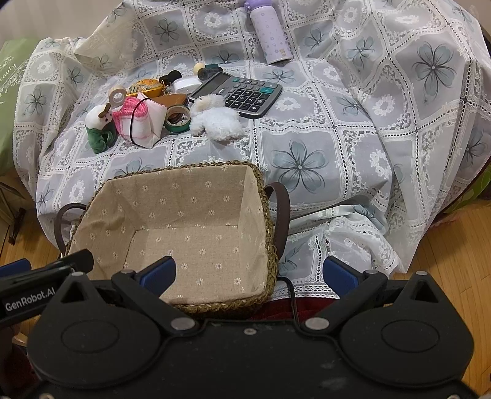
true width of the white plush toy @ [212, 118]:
0.07 m
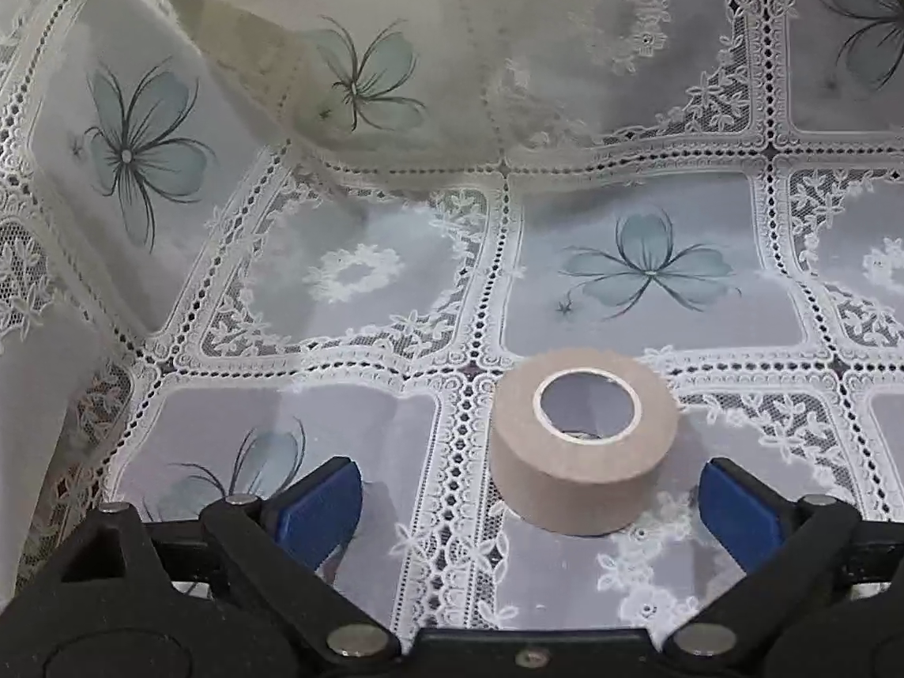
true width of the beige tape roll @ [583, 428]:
0.04 m
